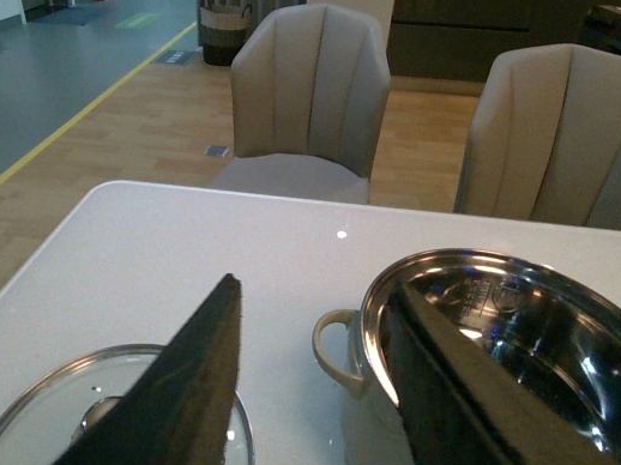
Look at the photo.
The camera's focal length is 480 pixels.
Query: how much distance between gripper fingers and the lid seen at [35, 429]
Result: around 44.2 cm
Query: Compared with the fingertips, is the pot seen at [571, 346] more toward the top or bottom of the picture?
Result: bottom
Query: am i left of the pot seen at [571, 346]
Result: yes
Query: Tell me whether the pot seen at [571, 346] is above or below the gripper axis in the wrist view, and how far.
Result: 25.8 cm down
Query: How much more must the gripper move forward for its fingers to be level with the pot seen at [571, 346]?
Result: around 21.5 cm
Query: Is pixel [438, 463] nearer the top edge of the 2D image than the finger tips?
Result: no
